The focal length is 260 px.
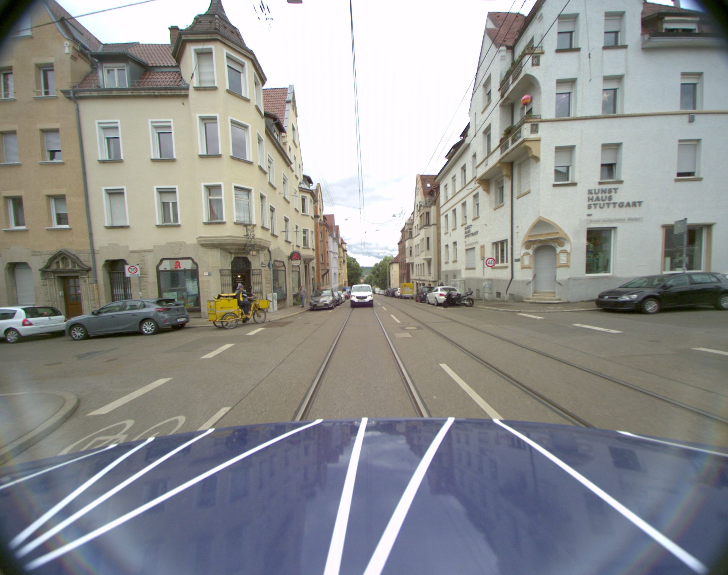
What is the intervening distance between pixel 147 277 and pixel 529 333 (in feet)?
56.9

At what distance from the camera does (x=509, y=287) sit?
15.9 m

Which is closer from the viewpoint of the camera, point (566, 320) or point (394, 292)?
point (566, 320)

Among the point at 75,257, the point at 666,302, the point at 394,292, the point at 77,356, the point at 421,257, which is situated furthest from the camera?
the point at 394,292

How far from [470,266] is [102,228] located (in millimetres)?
24149

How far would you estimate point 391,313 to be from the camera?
15.4m

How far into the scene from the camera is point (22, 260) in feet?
42.9

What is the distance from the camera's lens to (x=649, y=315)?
30.8 ft

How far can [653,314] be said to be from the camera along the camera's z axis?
9.36m

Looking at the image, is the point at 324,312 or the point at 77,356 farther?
the point at 324,312

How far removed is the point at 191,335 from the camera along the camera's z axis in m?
9.78

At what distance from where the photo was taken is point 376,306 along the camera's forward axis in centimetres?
2164

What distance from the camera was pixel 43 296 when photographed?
1321 cm

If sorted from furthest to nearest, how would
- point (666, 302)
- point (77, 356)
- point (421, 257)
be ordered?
point (421, 257)
point (666, 302)
point (77, 356)

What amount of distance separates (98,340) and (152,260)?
4458 millimetres

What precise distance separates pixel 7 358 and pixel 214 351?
6.52 metres

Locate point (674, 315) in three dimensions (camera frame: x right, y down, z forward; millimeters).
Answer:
(11772, 940, 9743)

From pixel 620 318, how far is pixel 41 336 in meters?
22.6

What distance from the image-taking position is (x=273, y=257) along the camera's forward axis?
16783 mm

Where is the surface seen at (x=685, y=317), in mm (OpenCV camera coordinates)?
(11391, 980, 9092)

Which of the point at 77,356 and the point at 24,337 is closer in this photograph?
the point at 77,356

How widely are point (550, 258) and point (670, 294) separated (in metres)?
5.20

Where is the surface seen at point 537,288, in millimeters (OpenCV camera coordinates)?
(9781, -102, 14570)
